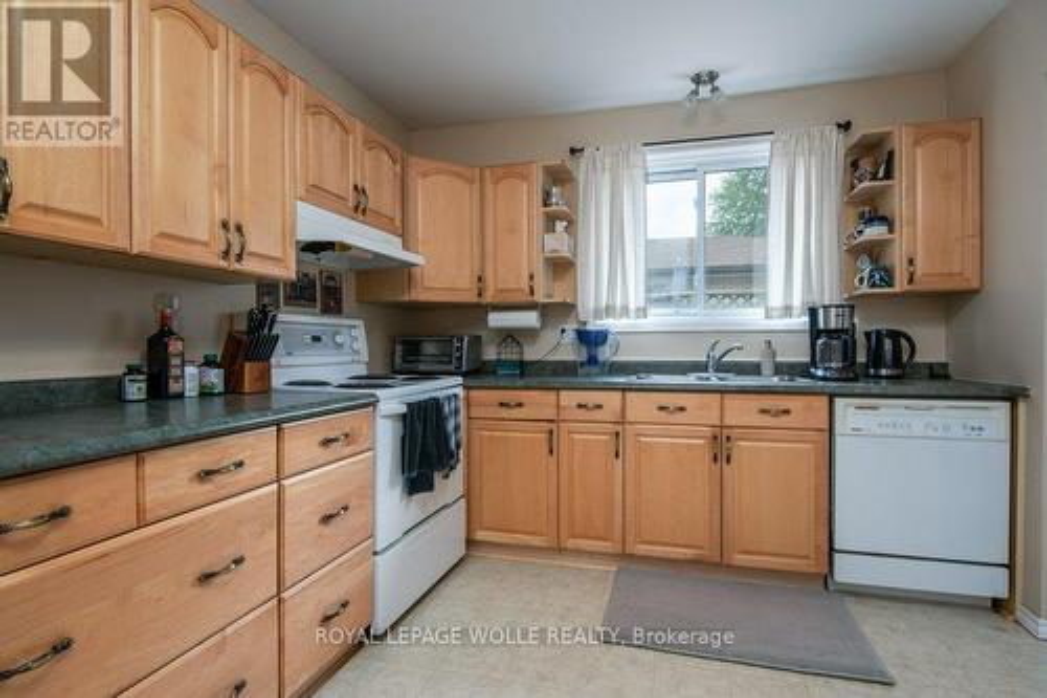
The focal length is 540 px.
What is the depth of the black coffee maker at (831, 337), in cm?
264.1
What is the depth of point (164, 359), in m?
1.819
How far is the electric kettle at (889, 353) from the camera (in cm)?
267.0
